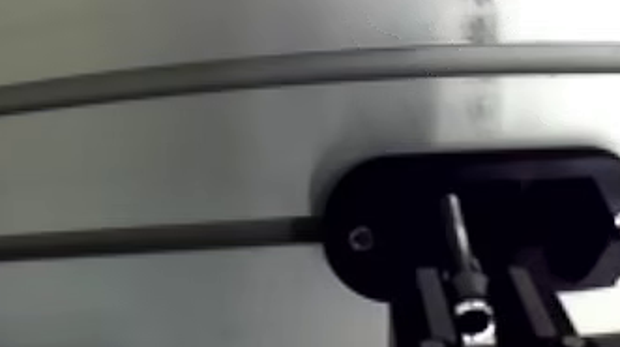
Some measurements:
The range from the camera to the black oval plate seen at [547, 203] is 20.5 cm.
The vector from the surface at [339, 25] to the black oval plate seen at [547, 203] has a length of 8.0 cm.
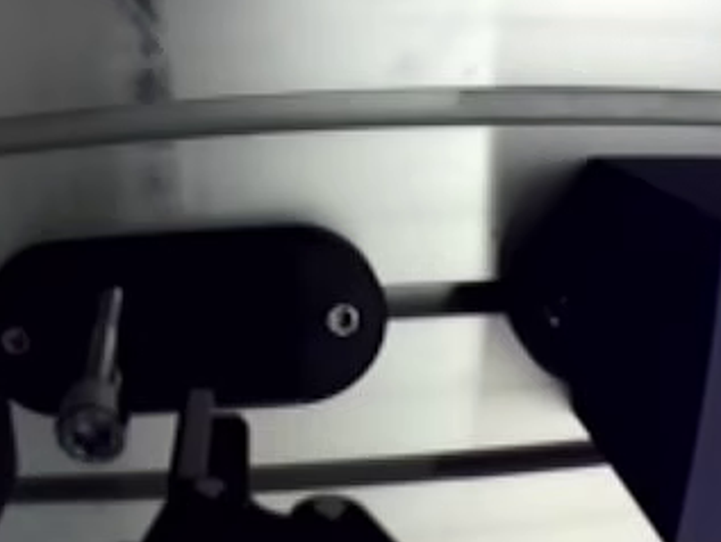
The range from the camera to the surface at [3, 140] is 20.6 cm.
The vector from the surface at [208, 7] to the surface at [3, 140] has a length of 6.2 cm.
